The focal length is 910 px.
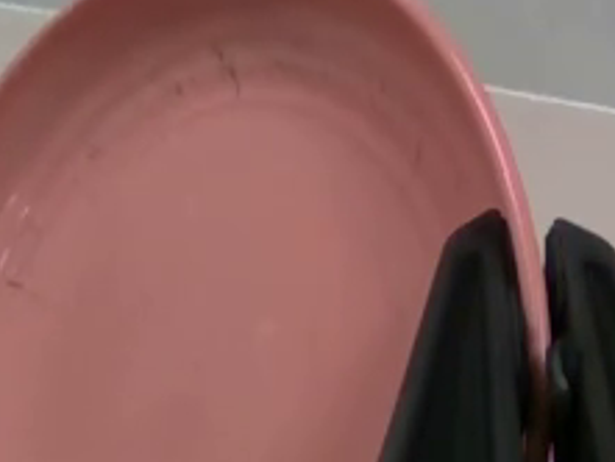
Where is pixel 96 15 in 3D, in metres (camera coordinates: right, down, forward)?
(-0.038, -0.040, 0.179)

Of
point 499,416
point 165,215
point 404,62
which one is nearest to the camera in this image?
point 499,416

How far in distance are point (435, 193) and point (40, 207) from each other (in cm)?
9.9

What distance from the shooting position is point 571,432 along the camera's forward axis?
0.091m

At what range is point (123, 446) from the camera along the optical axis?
0.588 feet

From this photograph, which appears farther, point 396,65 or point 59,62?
point 59,62

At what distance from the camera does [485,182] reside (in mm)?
120

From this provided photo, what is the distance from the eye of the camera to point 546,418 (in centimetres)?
9.4

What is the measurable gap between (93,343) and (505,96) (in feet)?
2.184

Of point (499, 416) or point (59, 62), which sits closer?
point (499, 416)

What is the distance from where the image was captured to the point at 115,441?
18.1cm

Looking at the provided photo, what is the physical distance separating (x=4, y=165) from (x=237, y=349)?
0.069 m

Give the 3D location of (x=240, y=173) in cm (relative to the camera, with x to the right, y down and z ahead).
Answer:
(-1.2, -1.0, 17.1)

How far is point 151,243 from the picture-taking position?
184 mm

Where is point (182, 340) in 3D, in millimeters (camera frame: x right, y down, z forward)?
(-23, 21, 175)

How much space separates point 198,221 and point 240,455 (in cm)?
4.5

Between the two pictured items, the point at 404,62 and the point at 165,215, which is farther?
the point at 165,215

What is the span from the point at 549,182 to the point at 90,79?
0.527 m

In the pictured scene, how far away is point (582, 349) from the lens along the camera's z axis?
0.090 metres

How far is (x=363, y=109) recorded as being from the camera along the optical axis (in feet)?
0.493

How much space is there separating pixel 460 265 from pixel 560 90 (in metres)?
0.734

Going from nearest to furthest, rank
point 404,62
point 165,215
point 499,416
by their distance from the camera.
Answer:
point 499,416, point 404,62, point 165,215

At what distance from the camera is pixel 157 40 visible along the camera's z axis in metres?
0.179
